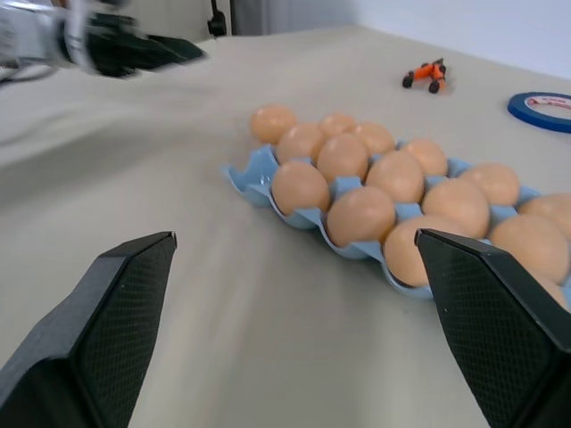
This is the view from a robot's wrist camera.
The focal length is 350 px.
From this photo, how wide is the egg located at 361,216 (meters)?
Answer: Just about 0.043 meters.
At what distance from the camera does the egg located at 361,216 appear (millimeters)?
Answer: 220 millimeters.
